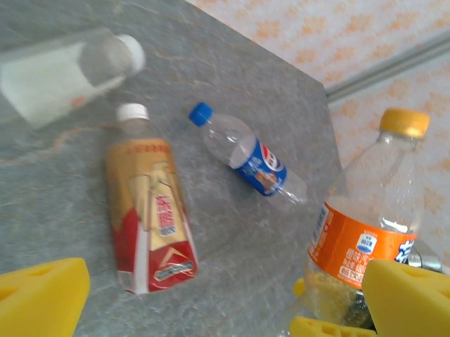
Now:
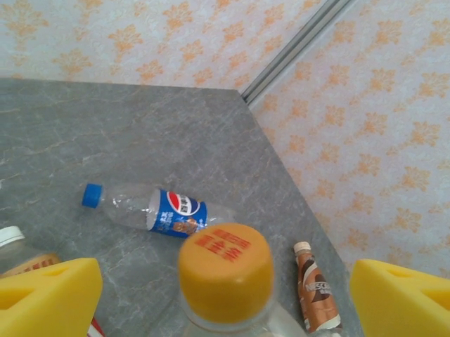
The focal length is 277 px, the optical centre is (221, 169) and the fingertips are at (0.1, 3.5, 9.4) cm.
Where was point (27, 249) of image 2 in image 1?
[147, 130]
